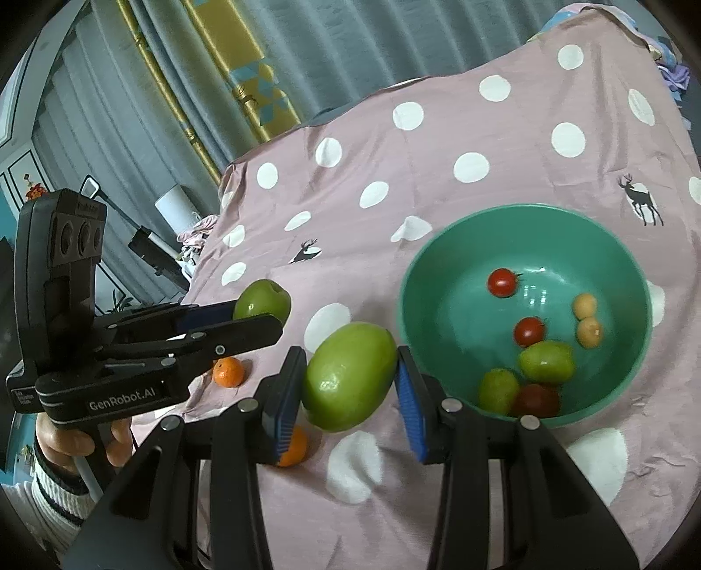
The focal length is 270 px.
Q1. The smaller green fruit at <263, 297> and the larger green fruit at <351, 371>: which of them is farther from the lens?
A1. The smaller green fruit

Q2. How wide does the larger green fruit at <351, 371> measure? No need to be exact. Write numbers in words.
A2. Three centimetres

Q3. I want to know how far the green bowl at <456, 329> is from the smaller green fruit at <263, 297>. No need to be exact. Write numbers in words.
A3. Eighteen centimetres

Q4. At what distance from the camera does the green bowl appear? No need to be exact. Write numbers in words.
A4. Twenty-five centimetres

